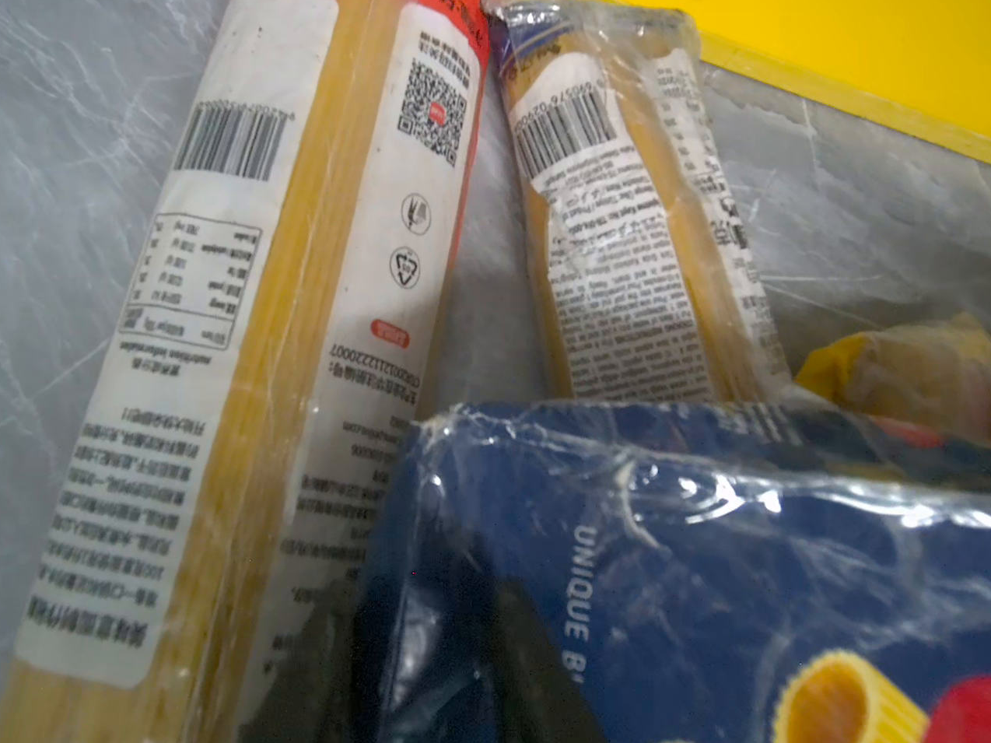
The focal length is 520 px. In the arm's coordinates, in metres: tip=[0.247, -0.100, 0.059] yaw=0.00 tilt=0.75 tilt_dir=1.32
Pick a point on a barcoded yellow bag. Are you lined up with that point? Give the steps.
Barcoded yellow bag: pixel (654, 313)
Where the gripper would land if lowered straight down: (420, 614)
Offset right in the image ≈ 0.077 m
Offset up in the image ≈ 0.064 m
Image right, in the arm's axes = (cos(yaw), sin(yaw)) = (cos(0.00), sin(0.00)) = (1.000, 0.000)
Image up, in the arm's axes = (-sin(yaw), cos(yaw)) = (0.000, 1.000)
Move = offset right × image right + offset up × image up = 0.077 × (1.000, 0.000) + 0.064 × (0.000, 1.000) = (0.077, 0.064) m
New position = tip + move = (0.247, -0.100) + (0.077, 0.064) = (0.324, -0.036) m
Distance to move = √(0.077² + 0.064²) = 0.100 m
Lined up (within 0.02 m)? 0.100 ≥ 0.02, so no
